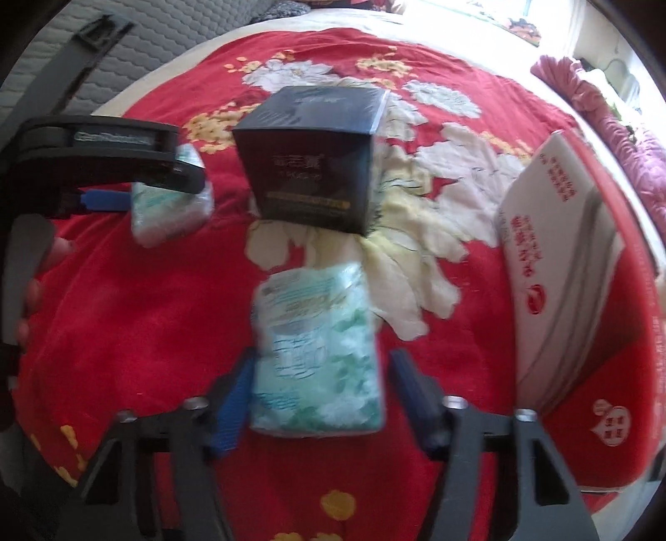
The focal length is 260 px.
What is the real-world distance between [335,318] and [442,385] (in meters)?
0.07

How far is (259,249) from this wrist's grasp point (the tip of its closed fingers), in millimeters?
74

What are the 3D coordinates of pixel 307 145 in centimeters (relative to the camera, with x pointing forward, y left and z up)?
(11.0, 1.0, 6.7)

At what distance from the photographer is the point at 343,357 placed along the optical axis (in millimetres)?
94

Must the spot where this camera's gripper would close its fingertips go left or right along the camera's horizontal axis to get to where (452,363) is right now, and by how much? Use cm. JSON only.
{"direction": "right", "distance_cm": 6.3}

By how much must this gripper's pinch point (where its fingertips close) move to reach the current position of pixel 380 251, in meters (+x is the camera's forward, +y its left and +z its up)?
(0.012, -0.028, 0.055)

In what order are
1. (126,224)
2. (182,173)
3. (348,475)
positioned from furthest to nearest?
(126,224)
(182,173)
(348,475)

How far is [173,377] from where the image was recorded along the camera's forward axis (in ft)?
0.36

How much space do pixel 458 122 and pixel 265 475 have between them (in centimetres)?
33.0

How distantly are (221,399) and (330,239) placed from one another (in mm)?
105

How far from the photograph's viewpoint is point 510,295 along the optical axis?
127 millimetres

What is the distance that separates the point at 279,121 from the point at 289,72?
0.28 meters

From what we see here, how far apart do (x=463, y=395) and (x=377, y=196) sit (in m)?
0.13

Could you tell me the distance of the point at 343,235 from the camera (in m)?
0.15

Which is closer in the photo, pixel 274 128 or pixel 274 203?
pixel 274 128

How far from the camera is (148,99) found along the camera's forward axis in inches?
9.21

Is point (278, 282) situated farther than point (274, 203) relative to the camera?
No

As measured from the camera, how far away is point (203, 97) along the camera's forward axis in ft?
0.78

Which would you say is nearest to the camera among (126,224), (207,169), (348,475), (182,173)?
(348,475)

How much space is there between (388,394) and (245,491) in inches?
3.24

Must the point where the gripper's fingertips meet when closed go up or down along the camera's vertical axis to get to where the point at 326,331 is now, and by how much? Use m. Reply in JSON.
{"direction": "up", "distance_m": 0.018}

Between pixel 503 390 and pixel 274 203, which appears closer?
pixel 503 390

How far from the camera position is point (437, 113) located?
0.711 feet

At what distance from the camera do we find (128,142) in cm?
7.6

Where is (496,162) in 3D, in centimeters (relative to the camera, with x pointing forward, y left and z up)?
(17.6, -15.2, 11.0)

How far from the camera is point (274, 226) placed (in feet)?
0.51

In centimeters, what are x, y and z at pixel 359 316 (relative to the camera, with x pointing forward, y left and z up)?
(10.6, -1.3, -1.3)
